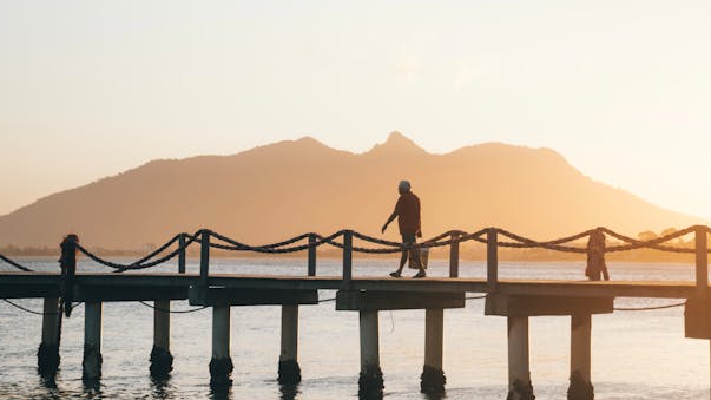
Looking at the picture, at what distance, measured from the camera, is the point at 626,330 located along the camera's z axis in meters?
64.4

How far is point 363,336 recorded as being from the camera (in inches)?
1051

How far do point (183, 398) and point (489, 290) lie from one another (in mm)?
9247

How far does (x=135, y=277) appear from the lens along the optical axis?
3039cm

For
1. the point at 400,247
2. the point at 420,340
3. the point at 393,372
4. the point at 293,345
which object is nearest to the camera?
the point at 400,247

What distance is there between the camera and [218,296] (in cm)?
2913

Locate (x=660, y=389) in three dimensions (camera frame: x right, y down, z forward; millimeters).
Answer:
(8575, 5331, 32537)

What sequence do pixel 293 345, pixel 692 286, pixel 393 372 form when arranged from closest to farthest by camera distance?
pixel 692 286
pixel 293 345
pixel 393 372

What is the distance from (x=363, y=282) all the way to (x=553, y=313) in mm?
4414

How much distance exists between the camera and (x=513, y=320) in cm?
2421

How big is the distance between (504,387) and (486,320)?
4220 centimetres

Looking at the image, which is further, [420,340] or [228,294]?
[420,340]

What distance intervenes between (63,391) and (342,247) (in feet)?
30.9

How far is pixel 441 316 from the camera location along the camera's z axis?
2828 cm

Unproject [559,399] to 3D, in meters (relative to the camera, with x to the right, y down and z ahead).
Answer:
(5.10, 4.98, 28.99)

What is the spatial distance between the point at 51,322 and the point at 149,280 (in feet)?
18.5

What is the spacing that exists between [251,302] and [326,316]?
48810mm

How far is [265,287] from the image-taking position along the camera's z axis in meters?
28.0

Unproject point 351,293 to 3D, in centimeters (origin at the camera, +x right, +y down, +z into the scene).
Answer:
(-8, 210, 2623)

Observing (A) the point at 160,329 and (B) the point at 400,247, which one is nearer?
(B) the point at 400,247

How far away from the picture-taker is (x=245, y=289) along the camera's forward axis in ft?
97.3

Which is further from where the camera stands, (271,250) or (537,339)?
(537,339)

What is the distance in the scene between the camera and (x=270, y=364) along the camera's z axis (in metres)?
40.2
